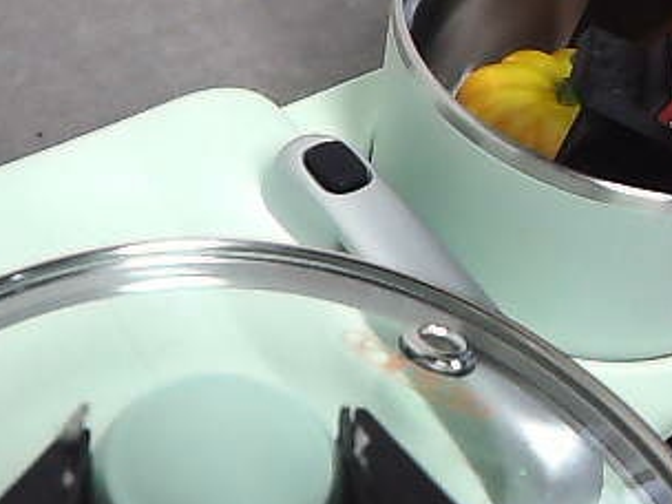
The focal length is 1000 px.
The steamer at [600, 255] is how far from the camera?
I'd say 31.6 centimeters.
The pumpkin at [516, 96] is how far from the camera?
I'd say 35.8 centimeters.
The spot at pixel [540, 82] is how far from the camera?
I'd say 36.2 centimeters.
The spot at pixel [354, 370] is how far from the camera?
I'd say 18.2 centimeters.
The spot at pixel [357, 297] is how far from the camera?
I'd say 18.0 centimeters.
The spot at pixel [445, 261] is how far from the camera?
I'd say 29.5 centimeters.
